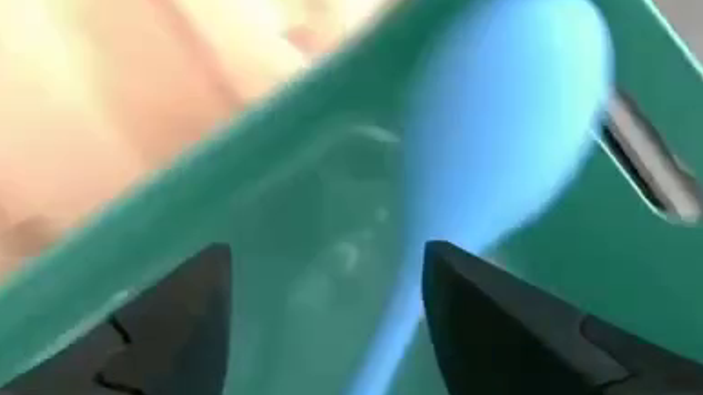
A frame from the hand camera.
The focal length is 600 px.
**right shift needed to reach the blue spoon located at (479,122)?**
yep

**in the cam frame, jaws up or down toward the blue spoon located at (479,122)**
up

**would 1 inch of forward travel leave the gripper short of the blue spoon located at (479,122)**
yep

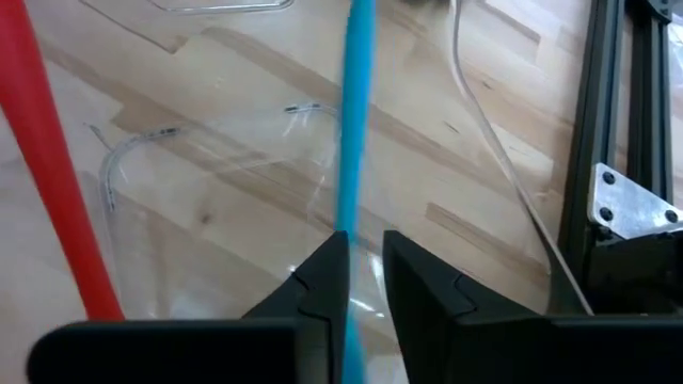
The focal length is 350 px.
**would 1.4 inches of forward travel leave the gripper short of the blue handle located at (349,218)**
yep

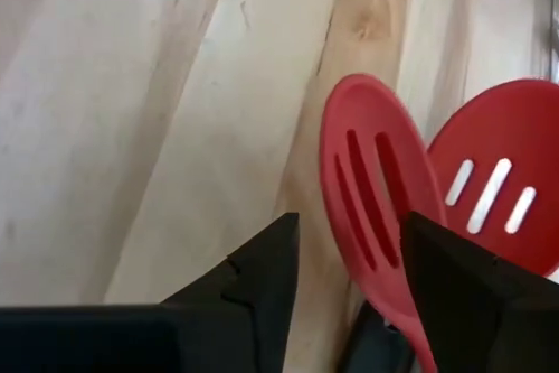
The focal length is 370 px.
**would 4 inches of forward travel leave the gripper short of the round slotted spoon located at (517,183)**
nope

